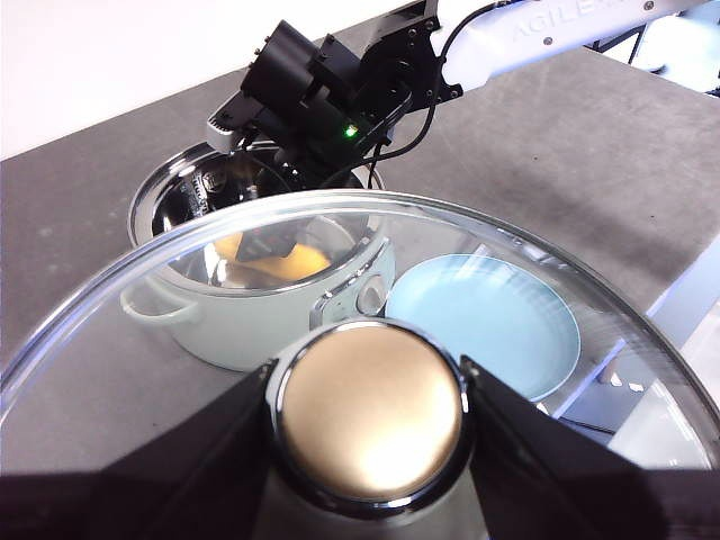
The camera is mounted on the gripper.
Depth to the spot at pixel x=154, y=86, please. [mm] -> approx. 863 mm
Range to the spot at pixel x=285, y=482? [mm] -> approx. 100 mm
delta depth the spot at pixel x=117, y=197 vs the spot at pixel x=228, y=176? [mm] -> approx. 157 mm
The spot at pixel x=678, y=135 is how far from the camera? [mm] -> approx. 786 mm
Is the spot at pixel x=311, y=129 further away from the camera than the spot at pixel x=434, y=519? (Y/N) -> Y
